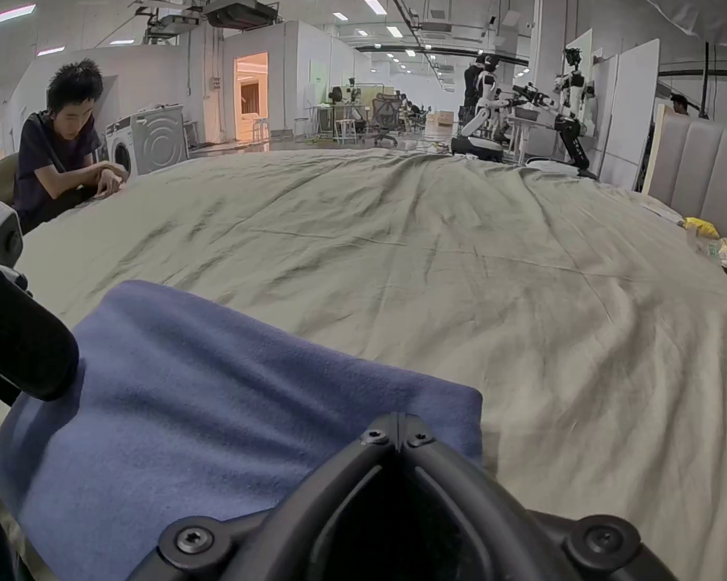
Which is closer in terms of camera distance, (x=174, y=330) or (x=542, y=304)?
(x=174, y=330)

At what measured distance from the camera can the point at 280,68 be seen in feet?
18.27

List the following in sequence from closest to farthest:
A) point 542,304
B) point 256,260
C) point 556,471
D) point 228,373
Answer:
point 556,471, point 228,373, point 542,304, point 256,260

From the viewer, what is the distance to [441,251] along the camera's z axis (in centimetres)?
29.1

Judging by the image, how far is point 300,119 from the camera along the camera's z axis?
6.06 m

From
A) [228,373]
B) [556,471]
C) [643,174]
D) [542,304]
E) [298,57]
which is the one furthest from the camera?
[298,57]

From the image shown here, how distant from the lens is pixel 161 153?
206.2cm

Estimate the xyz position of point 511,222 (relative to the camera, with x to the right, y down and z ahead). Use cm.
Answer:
(20.5, -9.7, 37.4)

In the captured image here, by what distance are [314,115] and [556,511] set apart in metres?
7.51

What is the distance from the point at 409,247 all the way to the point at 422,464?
245 millimetres

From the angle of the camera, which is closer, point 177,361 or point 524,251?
point 177,361

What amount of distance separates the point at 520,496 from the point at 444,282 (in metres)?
0.18

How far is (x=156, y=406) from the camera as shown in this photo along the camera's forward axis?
13.0 centimetres

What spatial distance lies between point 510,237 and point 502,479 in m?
0.29

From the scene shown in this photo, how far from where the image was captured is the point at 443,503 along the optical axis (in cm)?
6.2

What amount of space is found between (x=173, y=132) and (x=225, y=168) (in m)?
2.18

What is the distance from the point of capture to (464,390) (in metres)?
0.14

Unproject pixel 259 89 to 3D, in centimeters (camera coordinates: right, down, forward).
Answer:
(-272.2, -490.6, 603.1)

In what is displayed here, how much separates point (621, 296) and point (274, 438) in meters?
0.32

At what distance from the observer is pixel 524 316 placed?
8.00 inches

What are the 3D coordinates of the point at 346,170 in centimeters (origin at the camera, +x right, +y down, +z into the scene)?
(-4.4, -27.1, 63.9)

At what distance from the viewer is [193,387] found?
0.14 meters

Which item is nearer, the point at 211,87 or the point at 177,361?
the point at 177,361
